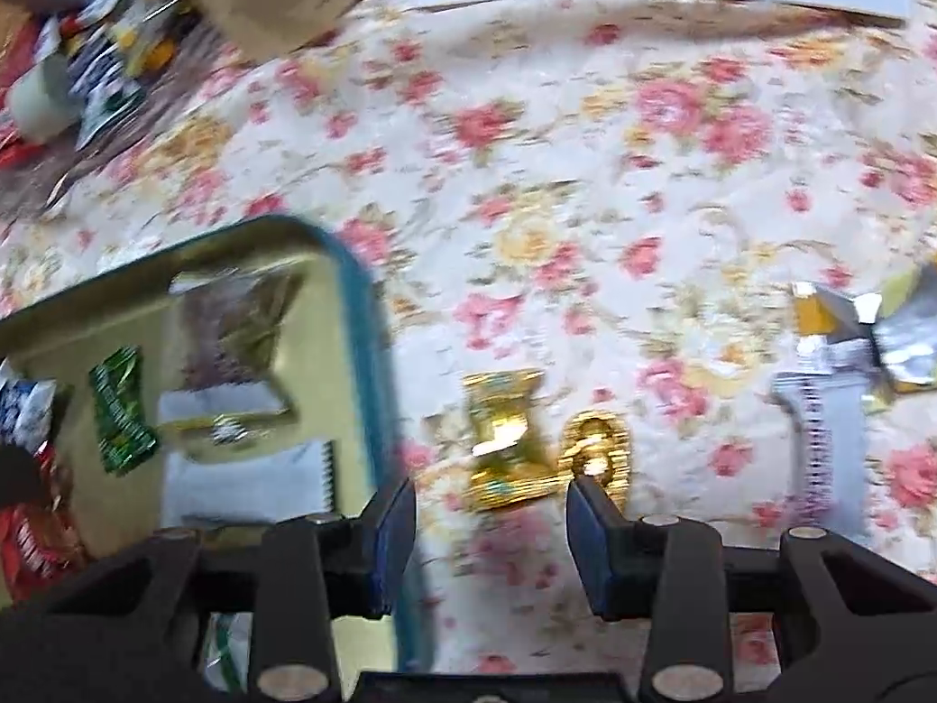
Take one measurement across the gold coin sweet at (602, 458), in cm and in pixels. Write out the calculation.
Real size: about 2.4 cm
Edge pixels: (558, 452), (630, 463)
Size in pixels = sqrt((630 - 558)^2 + (463 - 452)^2) = 73 px
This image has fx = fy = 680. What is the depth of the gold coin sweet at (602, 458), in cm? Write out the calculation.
Distance = focal length * real size / size in pixels = 680 * 2.4 / 73 = 22.4 cm
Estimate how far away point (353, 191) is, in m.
0.29
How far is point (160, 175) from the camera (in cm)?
31.2
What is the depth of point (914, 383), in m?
0.20
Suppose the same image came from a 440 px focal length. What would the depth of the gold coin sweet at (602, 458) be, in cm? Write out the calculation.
Distance = focal length * real size / size in pixels = 440 * 2.4 / 73 = 14.5 cm
